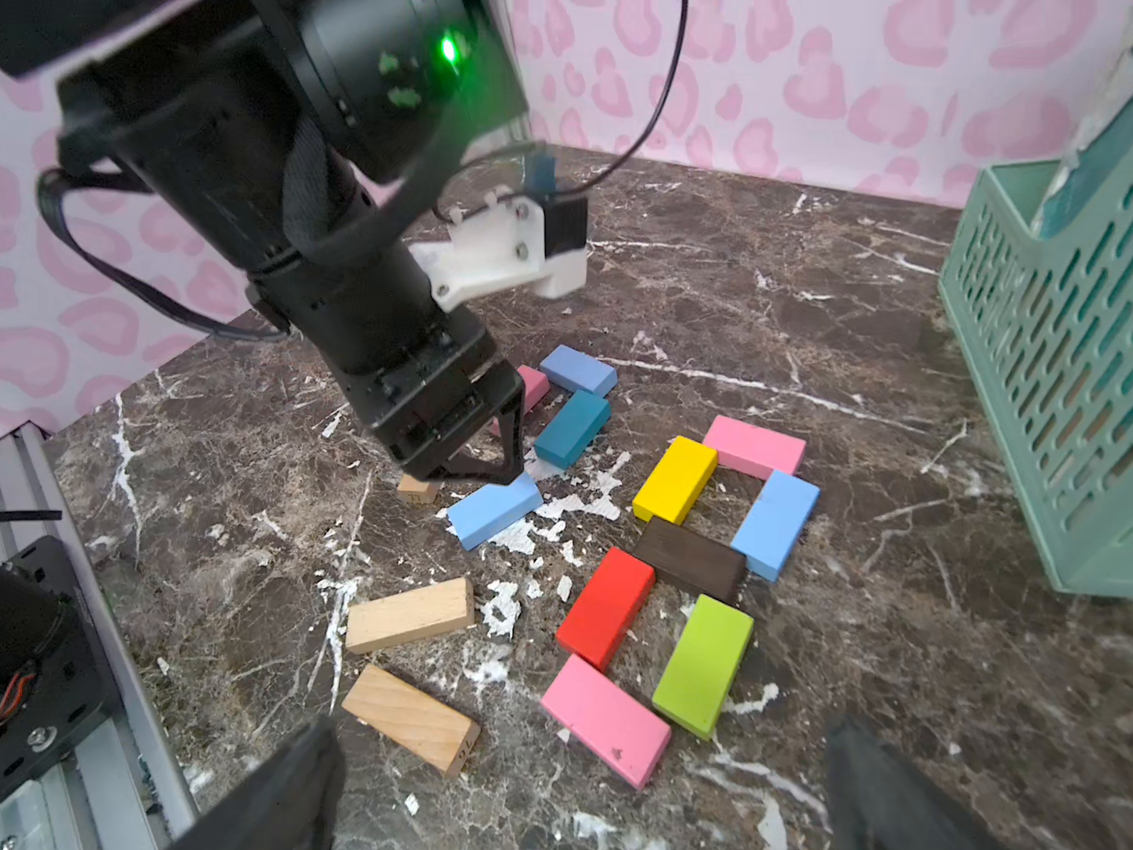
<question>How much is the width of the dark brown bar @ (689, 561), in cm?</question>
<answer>About 3 cm.</answer>
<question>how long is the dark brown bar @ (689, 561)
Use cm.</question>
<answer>About 6 cm.</answer>
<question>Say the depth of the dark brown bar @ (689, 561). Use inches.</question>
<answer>About 12 in.</answer>
